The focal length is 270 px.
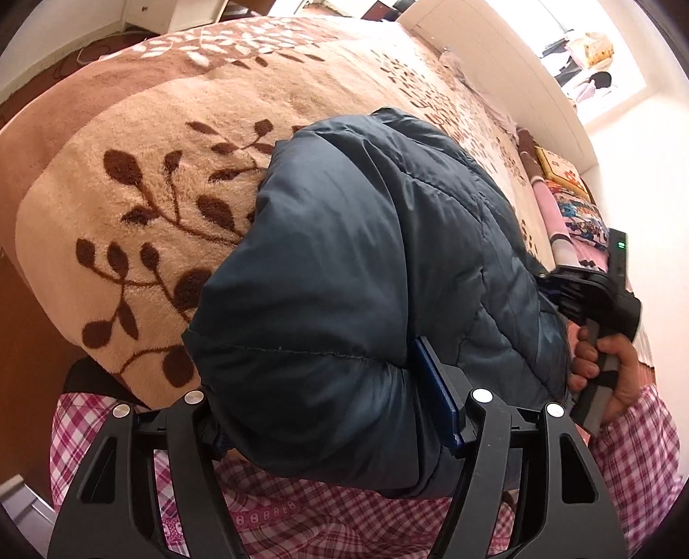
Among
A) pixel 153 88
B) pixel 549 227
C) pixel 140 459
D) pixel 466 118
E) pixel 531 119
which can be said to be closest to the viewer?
pixel 140 459

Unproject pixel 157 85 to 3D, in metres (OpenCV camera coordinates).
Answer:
(-0.157, -0.165, 0.143)

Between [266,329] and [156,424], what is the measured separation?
50mm

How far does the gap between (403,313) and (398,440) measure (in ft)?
0.18

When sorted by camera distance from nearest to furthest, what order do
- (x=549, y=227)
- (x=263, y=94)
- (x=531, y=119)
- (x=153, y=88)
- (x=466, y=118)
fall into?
(x=153, y=88) < (x=263, y=94) < (x=466, y=118) < (x=549, y=227) < (x=531, y=119)

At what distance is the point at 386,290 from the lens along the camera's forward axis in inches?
4.34

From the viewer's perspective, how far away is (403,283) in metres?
0.12

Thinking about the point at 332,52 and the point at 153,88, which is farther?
the point at 332,52

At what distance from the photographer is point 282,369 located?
7.7cm

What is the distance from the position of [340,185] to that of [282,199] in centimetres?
2.8

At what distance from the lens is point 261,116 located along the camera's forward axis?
0.20 metres

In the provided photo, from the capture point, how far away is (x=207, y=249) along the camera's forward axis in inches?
5.38

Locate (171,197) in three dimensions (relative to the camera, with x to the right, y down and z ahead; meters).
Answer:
(-0.102, -0.049, 0.132)

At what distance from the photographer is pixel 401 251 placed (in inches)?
4.81

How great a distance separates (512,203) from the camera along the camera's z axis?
1.879 ft

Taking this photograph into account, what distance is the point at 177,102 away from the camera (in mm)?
150

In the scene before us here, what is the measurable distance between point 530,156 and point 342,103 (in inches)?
57.05

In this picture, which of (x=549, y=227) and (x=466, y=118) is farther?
(x=549, y=227)

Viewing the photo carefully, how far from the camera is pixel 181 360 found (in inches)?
4.83

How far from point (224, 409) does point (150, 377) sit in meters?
0.09

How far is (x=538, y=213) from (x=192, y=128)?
1096 millimetres

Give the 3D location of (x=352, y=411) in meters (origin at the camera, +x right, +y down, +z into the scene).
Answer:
(0.003, 0.044, 0.084)

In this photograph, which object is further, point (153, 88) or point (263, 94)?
point (263, 94)
